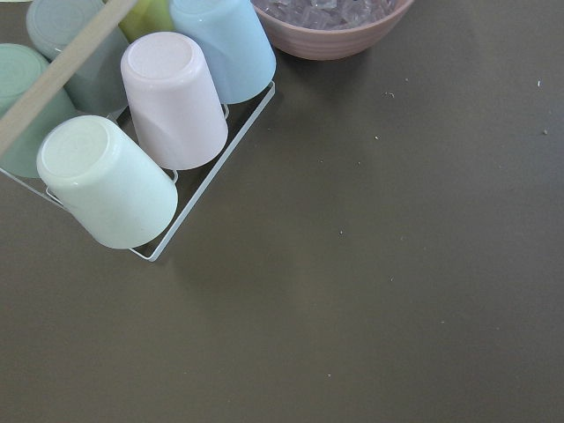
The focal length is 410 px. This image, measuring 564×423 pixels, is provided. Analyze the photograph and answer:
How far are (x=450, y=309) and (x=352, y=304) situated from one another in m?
0.092

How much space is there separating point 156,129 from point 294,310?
0.204m

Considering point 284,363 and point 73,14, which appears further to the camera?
point 284,363

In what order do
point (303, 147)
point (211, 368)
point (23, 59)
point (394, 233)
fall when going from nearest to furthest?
1. point (23, 59)
2. point (211, 368)
3. point (394, 233)
4. point (303, 147)

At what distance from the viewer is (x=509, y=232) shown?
406 millimetres

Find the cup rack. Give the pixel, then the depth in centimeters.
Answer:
(214,168), 42.4 centimeters

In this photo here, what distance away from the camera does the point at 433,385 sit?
36.8 centimetres

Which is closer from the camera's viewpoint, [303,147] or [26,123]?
[26,123]

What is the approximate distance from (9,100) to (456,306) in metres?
0.401

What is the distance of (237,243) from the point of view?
0.405 m

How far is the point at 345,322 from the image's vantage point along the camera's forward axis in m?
0.384

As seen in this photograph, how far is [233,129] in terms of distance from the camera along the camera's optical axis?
0.438 metres

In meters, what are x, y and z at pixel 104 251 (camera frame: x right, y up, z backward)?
(-0.175, -0.037, -0.404)

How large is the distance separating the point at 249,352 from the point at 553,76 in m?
0.442

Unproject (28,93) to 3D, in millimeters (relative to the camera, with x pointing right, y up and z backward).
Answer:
(-164, 78, -264)

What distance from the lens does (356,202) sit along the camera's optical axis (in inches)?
16.37

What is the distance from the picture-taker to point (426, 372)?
14.62 inches

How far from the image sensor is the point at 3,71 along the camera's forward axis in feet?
0.929
